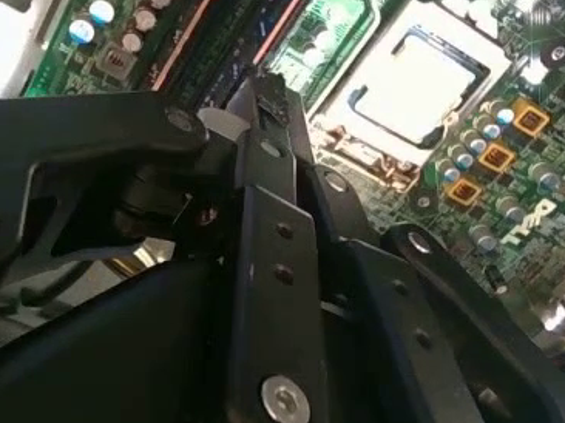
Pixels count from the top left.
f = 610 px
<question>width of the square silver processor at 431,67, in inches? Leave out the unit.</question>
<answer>2.2</answer>
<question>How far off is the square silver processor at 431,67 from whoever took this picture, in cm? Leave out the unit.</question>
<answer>21.2</answer>
